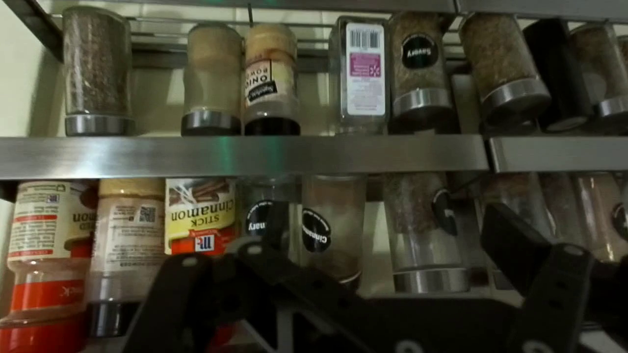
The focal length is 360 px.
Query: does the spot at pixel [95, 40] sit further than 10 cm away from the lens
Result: yes
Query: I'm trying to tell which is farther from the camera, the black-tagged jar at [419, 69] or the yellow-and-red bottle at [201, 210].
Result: the black-tagged jar
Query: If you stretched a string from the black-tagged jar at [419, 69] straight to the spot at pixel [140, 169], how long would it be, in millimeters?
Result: 197 mm
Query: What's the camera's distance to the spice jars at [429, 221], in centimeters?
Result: 24.4 cm
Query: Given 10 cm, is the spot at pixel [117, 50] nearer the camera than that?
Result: no
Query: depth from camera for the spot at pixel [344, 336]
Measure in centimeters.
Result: 7.5 cm
